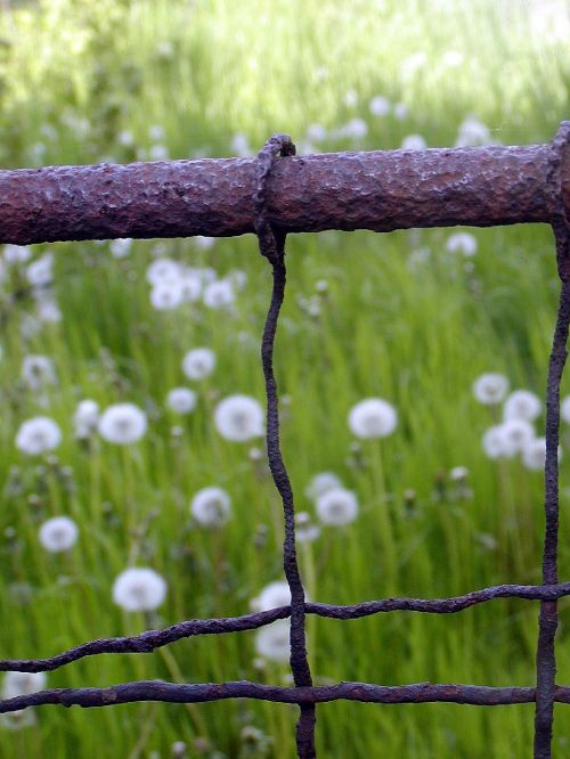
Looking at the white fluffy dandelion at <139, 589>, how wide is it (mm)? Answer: 41 mm.
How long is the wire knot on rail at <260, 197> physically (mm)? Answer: 63 mm.
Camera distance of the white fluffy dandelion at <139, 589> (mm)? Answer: 1375 mm.
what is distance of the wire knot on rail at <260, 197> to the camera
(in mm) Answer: 869 mm.
